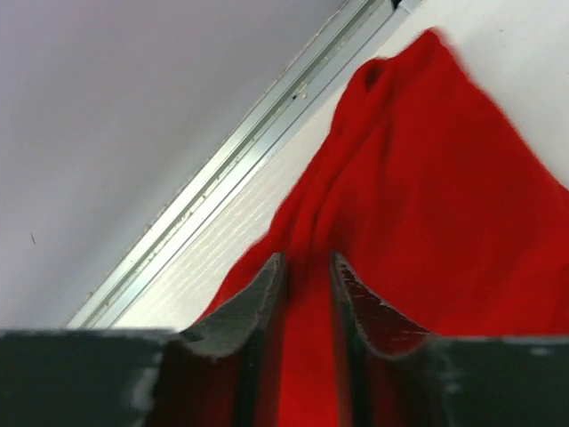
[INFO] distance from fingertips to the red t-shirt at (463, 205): 8.1 centimetres
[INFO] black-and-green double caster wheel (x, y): not in frame
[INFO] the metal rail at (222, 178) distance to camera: 24.9 centimetres
